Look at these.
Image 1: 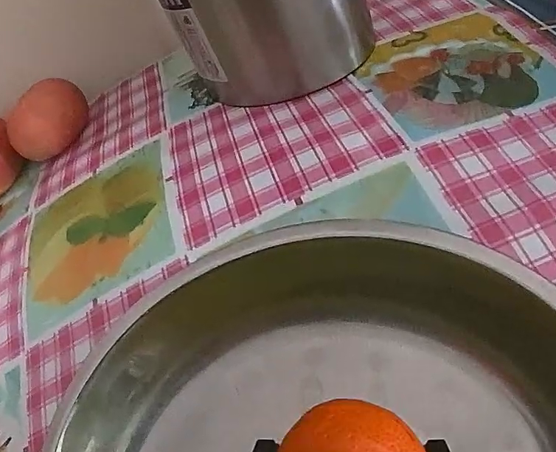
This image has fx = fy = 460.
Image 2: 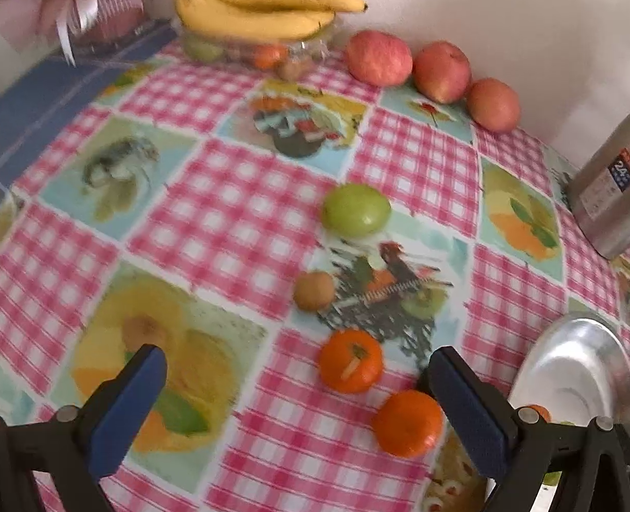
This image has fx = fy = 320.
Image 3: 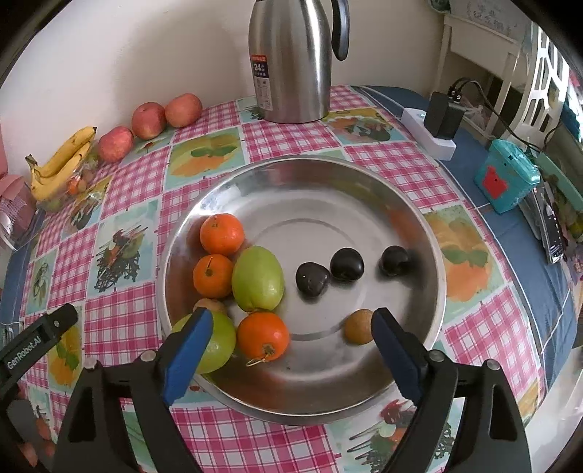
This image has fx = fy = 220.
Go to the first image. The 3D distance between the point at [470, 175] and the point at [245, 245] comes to 11.1 centimeters.
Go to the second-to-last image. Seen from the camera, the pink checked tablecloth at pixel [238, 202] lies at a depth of 23.1 centimeters.
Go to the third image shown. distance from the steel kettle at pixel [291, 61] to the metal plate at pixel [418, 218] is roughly 26.6 centimeters
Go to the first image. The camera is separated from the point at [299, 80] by 27.9 centimeters.
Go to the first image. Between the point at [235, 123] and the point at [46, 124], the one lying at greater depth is the point at [46, 124].
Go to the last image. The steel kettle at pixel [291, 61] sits 22.9 centimeters from the camera.
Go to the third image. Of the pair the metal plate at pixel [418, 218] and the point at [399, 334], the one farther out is the metal plate at pixel [418, 218].
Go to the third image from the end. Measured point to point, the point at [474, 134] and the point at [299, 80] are 11.4 centimeters apart.
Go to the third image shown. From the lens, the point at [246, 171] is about 21.5 centimeters away.
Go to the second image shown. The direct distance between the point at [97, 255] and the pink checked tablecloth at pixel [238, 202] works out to 11.5 centimeters.
